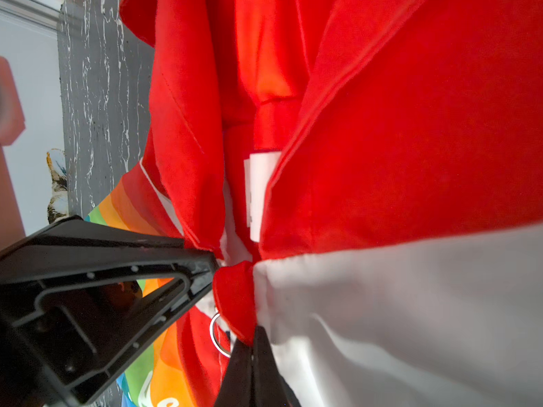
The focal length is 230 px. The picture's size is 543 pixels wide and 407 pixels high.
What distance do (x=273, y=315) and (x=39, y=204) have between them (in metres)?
0.651

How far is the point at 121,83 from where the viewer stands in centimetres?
23.3

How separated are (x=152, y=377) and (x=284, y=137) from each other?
201 mm

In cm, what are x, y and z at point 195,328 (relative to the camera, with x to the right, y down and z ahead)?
(-4.8, 7.3, 14.0)

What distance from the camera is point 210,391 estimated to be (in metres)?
0.139

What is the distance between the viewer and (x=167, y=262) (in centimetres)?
9.9

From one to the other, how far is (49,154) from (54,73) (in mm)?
164

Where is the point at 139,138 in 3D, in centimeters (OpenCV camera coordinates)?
(-12.6, -5.8, 21.1)

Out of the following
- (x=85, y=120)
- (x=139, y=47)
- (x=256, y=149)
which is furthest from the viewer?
(x=85, y=120)

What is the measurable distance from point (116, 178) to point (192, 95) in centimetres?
22.4

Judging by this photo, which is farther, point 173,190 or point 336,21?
point 173,190

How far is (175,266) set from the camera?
0.334 ft

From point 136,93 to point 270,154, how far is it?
191mm

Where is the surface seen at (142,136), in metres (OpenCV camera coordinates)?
(-0.121, -0.058, 0.207)

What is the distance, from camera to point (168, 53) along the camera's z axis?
97 mm

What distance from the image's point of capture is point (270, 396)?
0.199ft

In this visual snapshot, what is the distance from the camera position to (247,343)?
0.080m

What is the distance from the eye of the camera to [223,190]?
0.375 feet

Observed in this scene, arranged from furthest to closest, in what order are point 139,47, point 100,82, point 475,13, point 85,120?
point 85,120 > point 100,82 > point 139,47 > point 475,13

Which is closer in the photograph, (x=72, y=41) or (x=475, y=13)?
(x=475, y=13)

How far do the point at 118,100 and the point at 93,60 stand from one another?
11.7 cm

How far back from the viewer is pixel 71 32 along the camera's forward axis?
0.364 metres

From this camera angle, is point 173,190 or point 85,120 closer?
point 173,190
